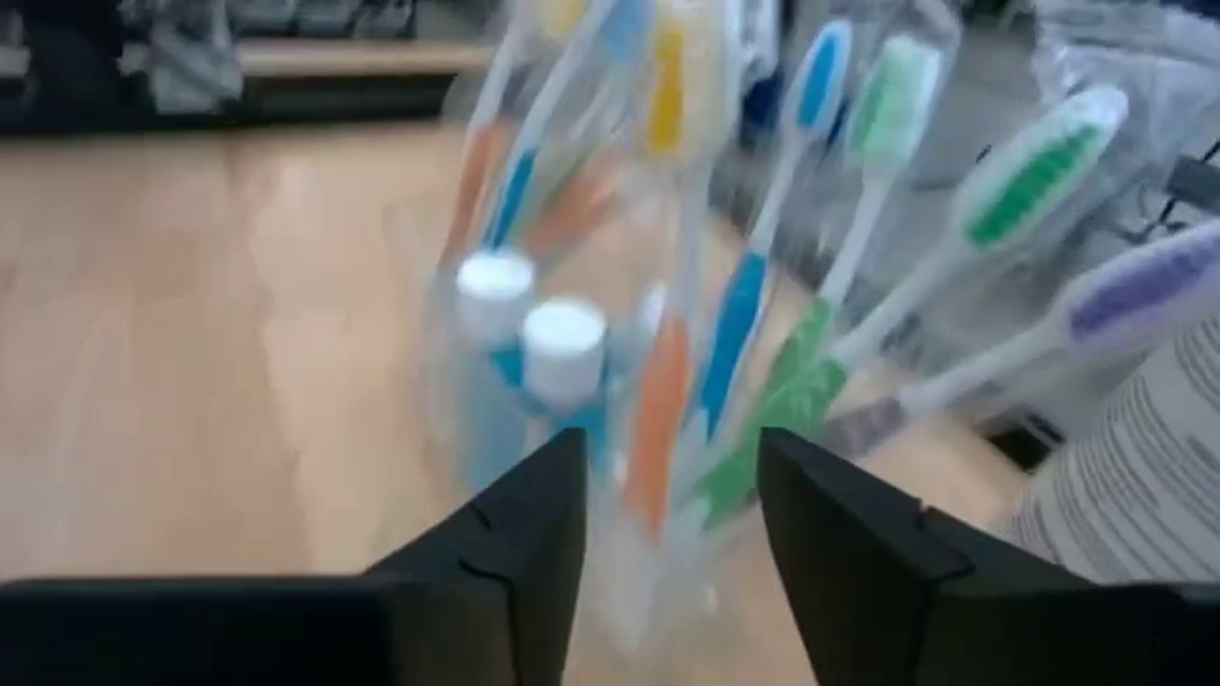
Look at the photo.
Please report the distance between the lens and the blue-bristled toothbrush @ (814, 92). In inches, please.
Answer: approximately 6.2 inches
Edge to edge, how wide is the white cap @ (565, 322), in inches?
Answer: approximately 0.8 inches
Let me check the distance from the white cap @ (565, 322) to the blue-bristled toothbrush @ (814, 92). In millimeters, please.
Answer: approximately 88 millimeters
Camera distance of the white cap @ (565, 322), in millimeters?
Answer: approximately 168 millimeters
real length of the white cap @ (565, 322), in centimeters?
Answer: approximately 3.0 centimeters
